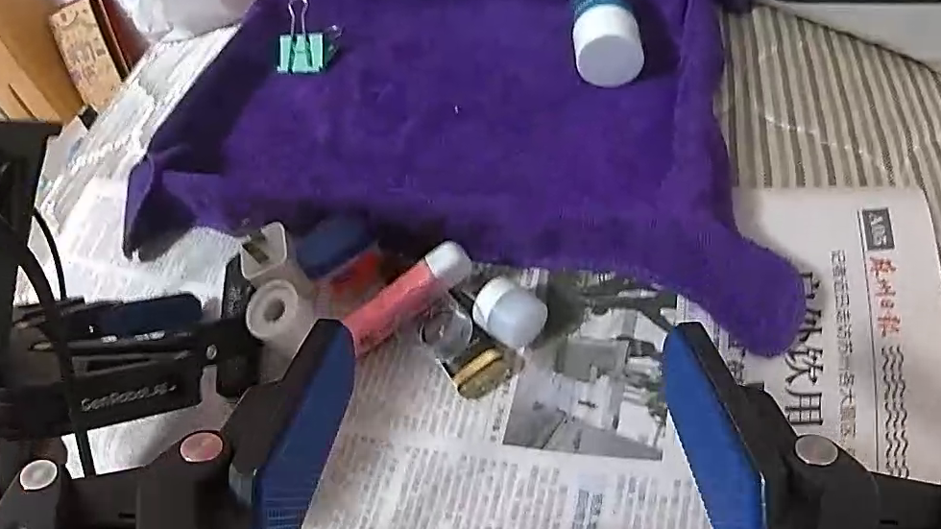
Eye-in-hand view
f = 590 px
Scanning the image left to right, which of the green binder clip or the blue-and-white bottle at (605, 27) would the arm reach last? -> the blue-and-white bottle
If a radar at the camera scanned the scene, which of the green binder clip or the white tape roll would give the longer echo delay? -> the green binder clip
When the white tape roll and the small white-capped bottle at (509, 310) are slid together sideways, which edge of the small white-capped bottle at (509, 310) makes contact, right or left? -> left
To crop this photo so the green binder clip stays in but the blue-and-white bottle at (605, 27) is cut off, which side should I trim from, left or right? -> right
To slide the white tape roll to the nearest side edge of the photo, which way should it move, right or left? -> left
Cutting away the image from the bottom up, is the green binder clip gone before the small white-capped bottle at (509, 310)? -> no
